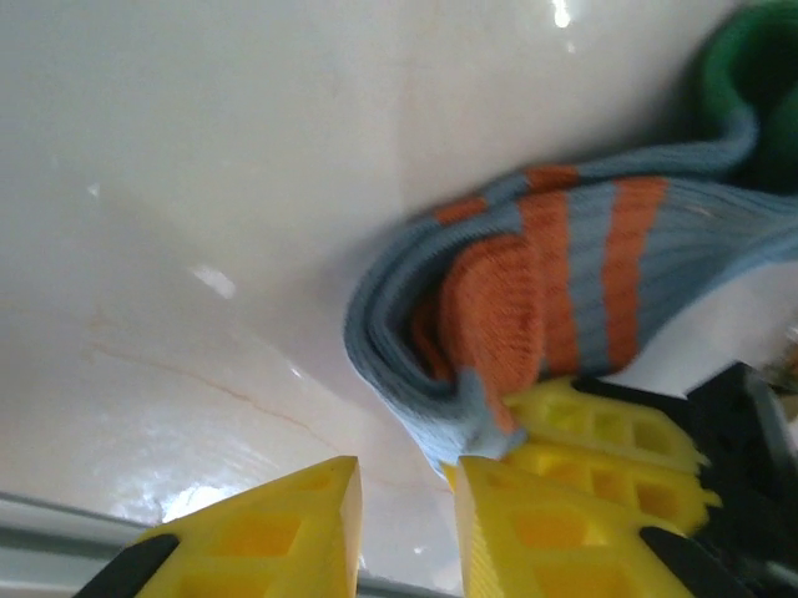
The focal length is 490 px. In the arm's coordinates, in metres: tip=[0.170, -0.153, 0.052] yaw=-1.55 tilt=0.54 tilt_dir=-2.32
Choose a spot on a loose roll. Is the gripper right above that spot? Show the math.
Loose roll: at (480, 330)
Where the gripper would land: (360, 377)
Error right in the image: about 0.028 m
Error up in the image: about 0.006 m
Image right, in the arm's axes = (cos(yaw), sin(yaw)) = (cos(-1.55), sin(-1.55)) = (0.021, -1.000)
Image up, in the arm's axes = (-sin(yaw), cos(yaw)) = (1.000, 0.021)
Move = error right * image right + error up * image up = 0.028 * (0.021, -1.000) + 0.006 * (1.000, 0.021) = (0.007, -0.028) m
Target = tip + move = (0.170, -0.153) + (0.007, -0.028) = (0.177, -0.181) m
Length of the move = sqrt(0.007^2 + (-0.028)^2) = 0.029 m
Lined up (within 0.02 m)? 0.029 >= 0.02, so no
